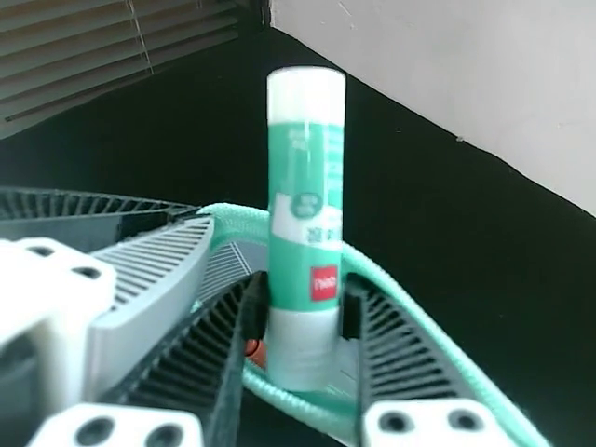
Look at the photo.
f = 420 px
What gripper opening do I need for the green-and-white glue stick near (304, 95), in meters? Around 0.020 m across.
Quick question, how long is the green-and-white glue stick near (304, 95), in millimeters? Looks like 89 mm.
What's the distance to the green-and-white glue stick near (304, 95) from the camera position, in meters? Close to 0.106 m.
